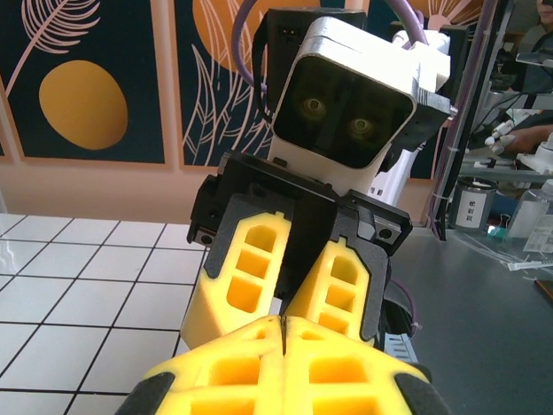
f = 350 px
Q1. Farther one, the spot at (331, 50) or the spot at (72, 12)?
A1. spot at (72, 12)

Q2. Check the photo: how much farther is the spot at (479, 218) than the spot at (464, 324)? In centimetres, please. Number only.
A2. 22.0

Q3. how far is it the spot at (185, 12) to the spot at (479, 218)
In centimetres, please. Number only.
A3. 73.2

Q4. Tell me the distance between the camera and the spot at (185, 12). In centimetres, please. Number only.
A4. 63.6

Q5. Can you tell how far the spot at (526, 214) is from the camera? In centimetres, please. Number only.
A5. 69.3

